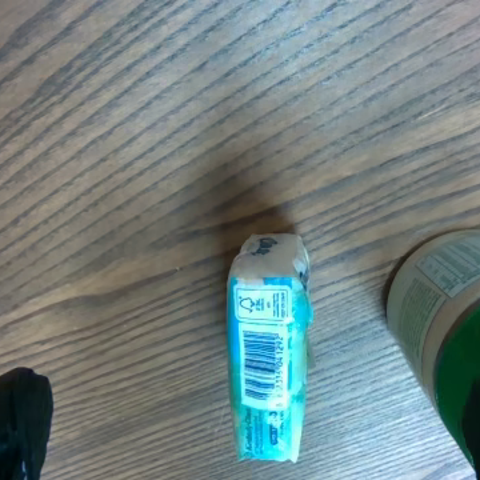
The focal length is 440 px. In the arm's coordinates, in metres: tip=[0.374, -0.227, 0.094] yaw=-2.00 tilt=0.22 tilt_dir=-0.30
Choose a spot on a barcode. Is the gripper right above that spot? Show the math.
Barcode: at (262, 339)
Where the gripper would land: (254, 312)
Error right in the image ≈ 0.002 m
Error up in the image ≈ -0.009 m
Image right, in the arm's axes = (cos(yaw), sin(yaw)) = (cos(-2.00), sin(-2.00)) = (-0.416, -0.909)
Image up, in the arm's axes = (-sin(yaw), cos(yaw)) = (0.909, -0.416)
Move = error right × image right + error up × image up = 0.002 × (-0.416, -0.909) + (-0.009) × (0.909, -0.416) = (-0.009, 0.002) m
New position = tip + move = (0.374, -0.227) + (-0.009, 0.002) = (0.365, -0.225) m
Length of the move = √((-0.009)² + 0.002²) = 0.009 m
Lined up (within 0.02 m)? 0.009 < 0.02, so yes
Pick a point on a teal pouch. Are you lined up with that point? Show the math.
Teal pouch: at (271, 315)
Where the gripper would land: (254, 312)
Error right in the image ≈ 0.004 m
Error up in the image ≈ 0.000 m
Image right, in the arm's axes = (cos(yaw), sin(yaw)) = (cos(-2.00), sin(-2.00)) = (-0.416, -0.909)
Image up, in the arm's axes = (-sin(yaw), cos(yaw)) = (0.909, -0.416)
Move = error right × image right + error up × image up = 0.004 × (-0.416, -0.909) + 0.000 × (0.909, -0.416) = (-0.002, -0.004) m
New position = tip + move = (0.374, -0.227) + (-0.002, -0.004) = (0.372, -0.231) m
Length of the move = √((-0.002)² + (-0.004)²) = 0.004 m
Lined up (within 0.02 m)? 0.004 < 0.02, so yes
